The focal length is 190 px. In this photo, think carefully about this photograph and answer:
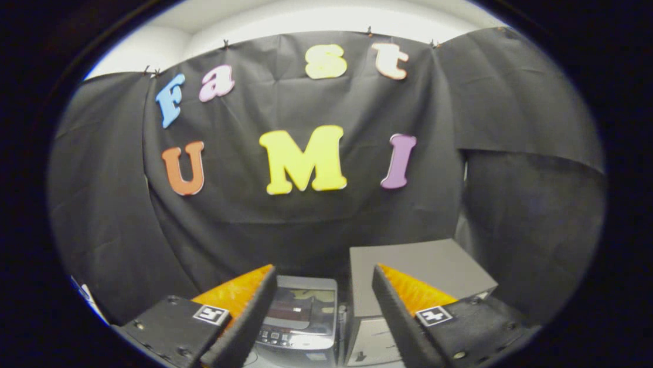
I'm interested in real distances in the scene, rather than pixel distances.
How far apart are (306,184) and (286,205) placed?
10.0cm

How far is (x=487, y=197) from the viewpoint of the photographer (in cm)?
50.0

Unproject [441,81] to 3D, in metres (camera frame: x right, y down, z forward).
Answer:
(0.394, -0.421, 0.467)

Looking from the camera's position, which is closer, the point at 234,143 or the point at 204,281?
the point at 234,143

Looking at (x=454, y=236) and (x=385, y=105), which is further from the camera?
(x=454, y=236)

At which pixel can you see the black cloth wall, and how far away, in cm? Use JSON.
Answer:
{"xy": [301, 227], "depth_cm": 56.6}

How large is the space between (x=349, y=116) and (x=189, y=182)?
0.552 m

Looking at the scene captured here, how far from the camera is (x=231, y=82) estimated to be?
1.335 feet

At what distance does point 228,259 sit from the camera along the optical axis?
0.610 metres

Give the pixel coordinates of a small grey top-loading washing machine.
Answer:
(301, 324)

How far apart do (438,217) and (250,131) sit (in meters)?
0.708

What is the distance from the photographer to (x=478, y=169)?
52.7 cm

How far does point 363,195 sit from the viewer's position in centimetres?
54.3

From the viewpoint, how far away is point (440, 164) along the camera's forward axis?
54.4 centimetres

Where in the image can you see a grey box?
(424, 262)

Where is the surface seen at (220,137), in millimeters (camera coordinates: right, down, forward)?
(-298, -155, 455)

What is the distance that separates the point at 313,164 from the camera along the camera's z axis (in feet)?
1.607

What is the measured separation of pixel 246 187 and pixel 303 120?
0.881 ft

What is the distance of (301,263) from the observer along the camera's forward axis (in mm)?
617
